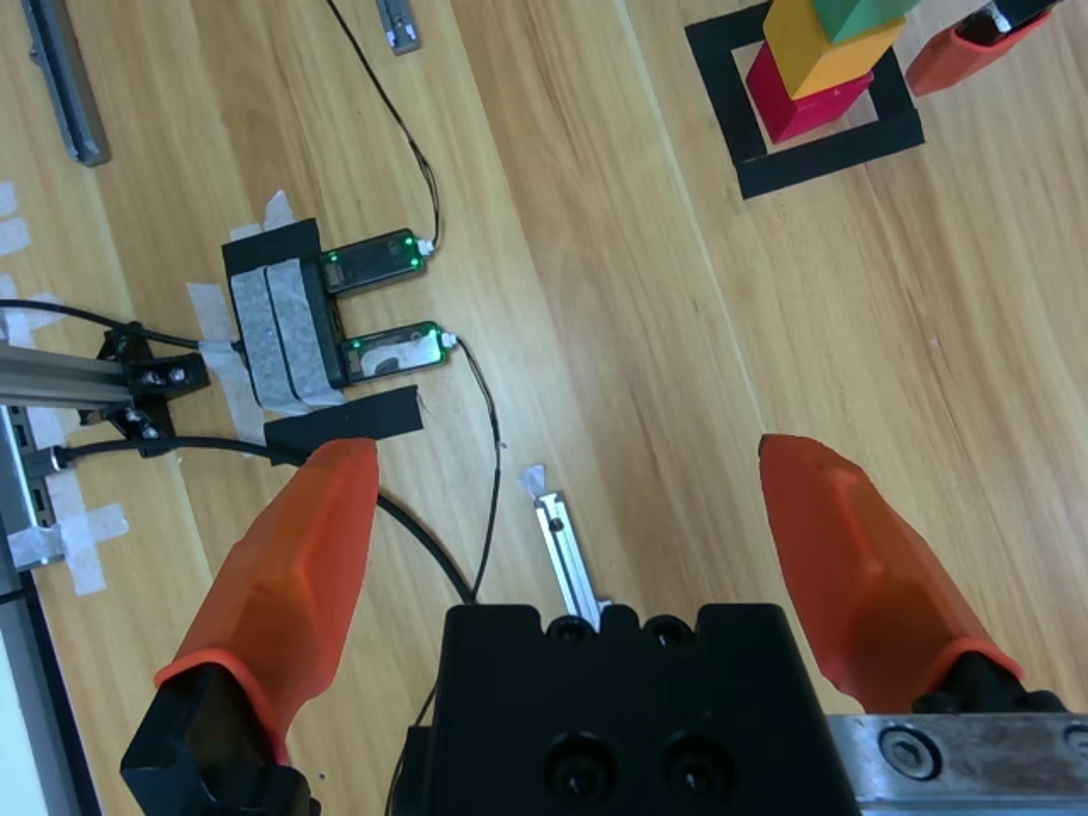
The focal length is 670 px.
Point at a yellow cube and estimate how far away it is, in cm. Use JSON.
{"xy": [813, 63], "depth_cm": 29.1}
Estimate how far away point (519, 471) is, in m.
0.365
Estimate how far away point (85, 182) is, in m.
0.379
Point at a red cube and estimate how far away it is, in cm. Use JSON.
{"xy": [787, 118], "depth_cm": 33.7}
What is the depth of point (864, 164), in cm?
35.9
